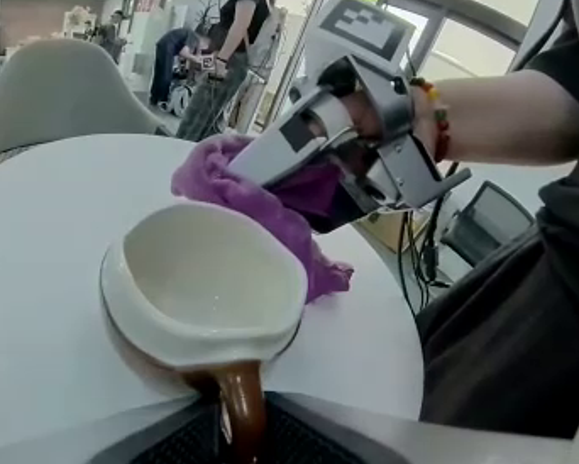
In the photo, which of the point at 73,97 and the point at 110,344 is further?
the point at 73,97

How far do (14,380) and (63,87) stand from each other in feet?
2.25

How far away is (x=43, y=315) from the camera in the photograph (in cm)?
10.2

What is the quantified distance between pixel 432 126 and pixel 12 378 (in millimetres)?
307

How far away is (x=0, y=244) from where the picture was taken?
0.359 feet

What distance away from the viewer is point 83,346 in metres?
0.11

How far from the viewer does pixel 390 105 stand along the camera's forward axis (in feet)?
0.48

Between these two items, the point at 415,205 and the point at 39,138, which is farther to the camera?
the point at 39,138

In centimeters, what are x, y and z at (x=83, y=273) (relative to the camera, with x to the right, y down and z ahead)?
(-14.3, 2.4, 14.0)

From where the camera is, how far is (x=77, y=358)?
0.10m

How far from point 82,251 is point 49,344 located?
80 mm

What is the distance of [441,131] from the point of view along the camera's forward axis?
18.5 centimetres

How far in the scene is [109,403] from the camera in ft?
0.30

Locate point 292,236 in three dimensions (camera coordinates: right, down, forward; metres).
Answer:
(0.002, 0.003, 0.167)

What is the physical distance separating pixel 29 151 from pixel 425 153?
380mm

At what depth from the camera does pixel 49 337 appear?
0.10 meters

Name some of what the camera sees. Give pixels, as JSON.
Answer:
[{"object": "mug", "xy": [204, 292]}]

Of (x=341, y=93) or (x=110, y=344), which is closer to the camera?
(x=110, y=344)
